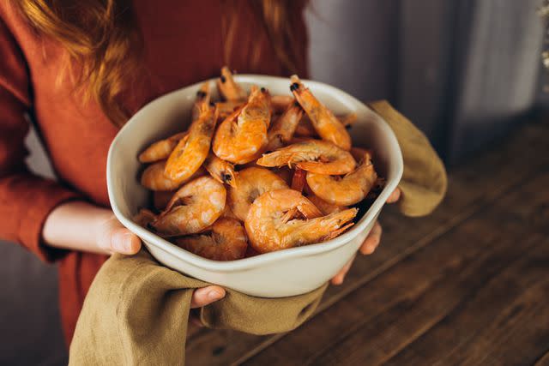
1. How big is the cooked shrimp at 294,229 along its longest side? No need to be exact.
close to 8 centimetres
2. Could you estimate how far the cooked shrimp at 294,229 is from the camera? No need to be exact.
Looks like 57 centimetres.
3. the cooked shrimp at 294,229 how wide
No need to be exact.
5 centimetres
